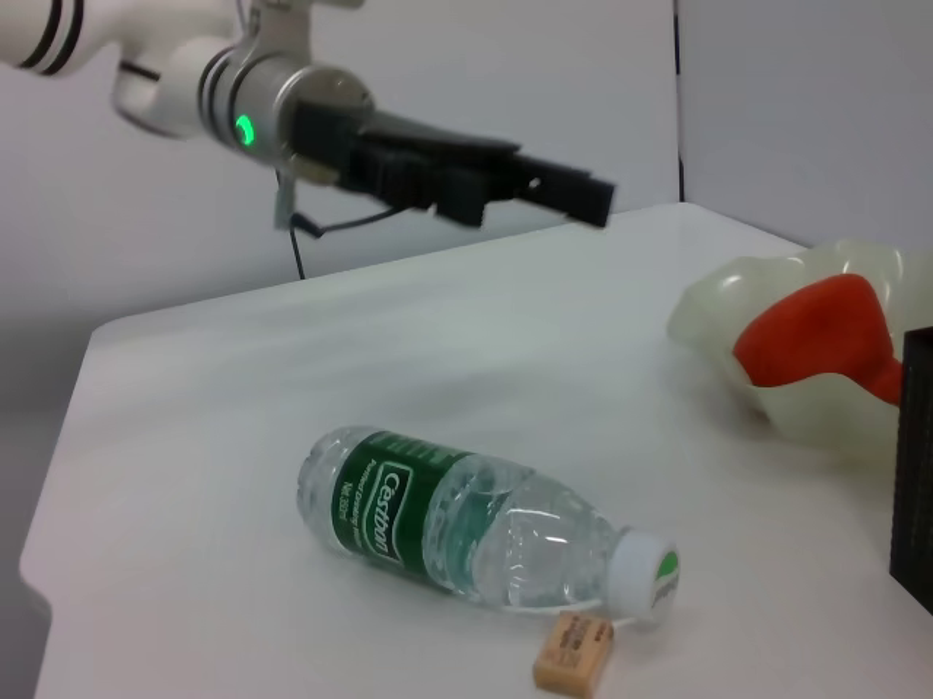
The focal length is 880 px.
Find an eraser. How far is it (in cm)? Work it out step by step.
Position in the image: (572, 657)
Edges: (546, 642), (604, 666)
Size in the image = sqrt((604 - 546)**2 + (666 - 642)**2) = 63 px
Physical size ~ 2.4 cm
Depth = focal length * physical size / size in the image = 880 * 2.4 / 63 = 33.5 cm
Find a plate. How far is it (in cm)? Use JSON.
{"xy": [831, 407], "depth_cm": 42.7}
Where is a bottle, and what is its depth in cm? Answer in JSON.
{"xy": [467, 513], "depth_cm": 36.5}
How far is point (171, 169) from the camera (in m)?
0.811
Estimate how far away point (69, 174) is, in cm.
78.6
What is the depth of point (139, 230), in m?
0.820
